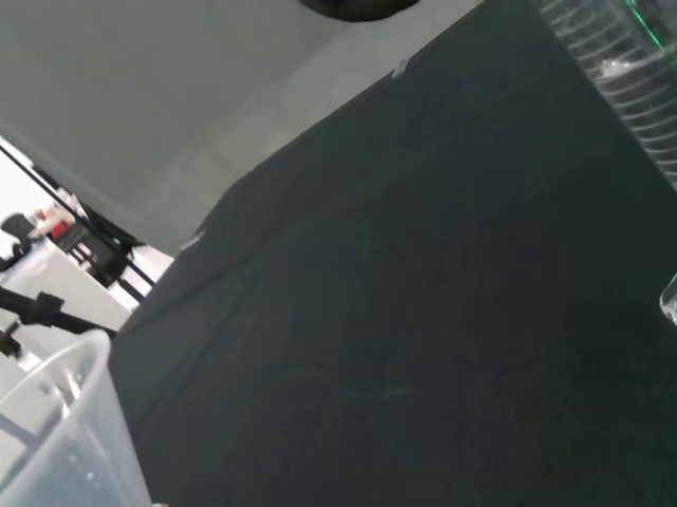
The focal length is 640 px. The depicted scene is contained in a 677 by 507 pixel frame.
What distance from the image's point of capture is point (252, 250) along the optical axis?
2.018 feet

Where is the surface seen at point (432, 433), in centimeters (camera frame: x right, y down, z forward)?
(3.5, 7.0, 25.1)

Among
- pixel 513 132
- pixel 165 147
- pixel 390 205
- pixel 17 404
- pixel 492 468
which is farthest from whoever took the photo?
pixel 165 147

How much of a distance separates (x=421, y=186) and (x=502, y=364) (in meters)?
0.213

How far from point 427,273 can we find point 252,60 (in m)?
0.762

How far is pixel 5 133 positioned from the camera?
124.5 centimetres

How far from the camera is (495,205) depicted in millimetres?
353

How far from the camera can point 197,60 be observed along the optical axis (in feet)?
3.374

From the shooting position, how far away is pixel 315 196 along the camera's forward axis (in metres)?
0.608

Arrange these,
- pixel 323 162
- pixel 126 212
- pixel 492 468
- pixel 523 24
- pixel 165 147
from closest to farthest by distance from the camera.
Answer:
1. pixel 492 468
2. pixel 523 24
3. pixel 323 162
4. pixel 165 147
5. pixel 126 212

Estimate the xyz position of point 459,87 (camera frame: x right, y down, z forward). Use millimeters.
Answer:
(101, -144, 556)

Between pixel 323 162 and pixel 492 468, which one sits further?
pixel 323 162

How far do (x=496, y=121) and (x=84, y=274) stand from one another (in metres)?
2.371

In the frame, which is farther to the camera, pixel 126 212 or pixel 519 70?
pixel 126 212

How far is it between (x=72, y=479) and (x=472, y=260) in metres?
0.242

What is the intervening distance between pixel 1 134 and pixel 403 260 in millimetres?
1130

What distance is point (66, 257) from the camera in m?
2.510

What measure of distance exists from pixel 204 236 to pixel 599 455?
0.672 metres

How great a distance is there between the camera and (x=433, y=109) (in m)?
0.559

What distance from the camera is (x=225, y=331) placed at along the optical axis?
497mm

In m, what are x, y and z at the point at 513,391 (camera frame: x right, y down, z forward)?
(0.063, 0.050, 0.239)

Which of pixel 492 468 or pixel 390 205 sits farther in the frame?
pixel 390 205

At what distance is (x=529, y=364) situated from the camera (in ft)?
0.798
